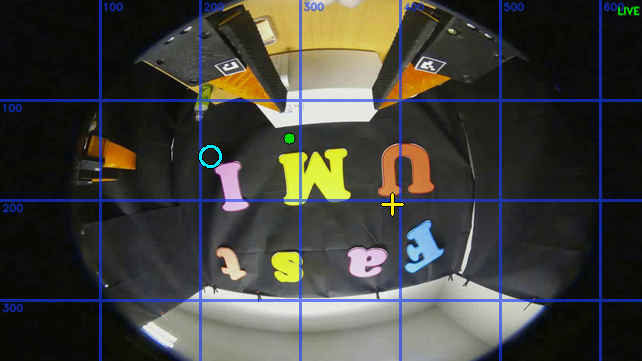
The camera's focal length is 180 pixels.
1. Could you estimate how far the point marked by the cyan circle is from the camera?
roughly 82.0 cm
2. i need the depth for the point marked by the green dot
roughly 84.3 cm
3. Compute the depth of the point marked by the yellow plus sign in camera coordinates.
roughly 80.9 cm
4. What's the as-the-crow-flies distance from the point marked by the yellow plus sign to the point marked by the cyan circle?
roughly 101.2 cm
